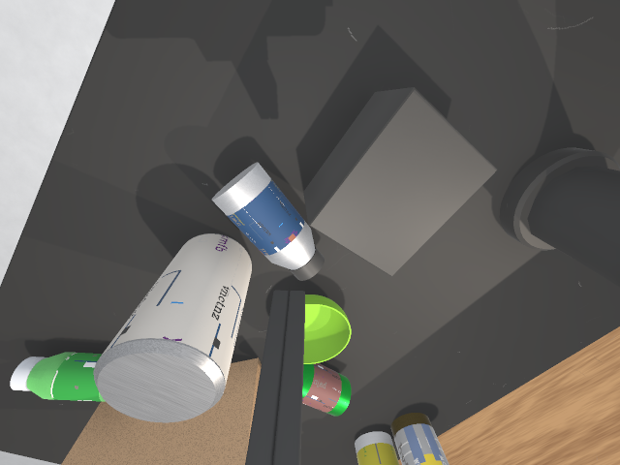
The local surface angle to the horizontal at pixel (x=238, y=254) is 90°.
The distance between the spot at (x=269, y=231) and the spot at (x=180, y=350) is 90 millimeters.
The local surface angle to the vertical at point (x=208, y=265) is 0°.
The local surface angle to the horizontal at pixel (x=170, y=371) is 0°.
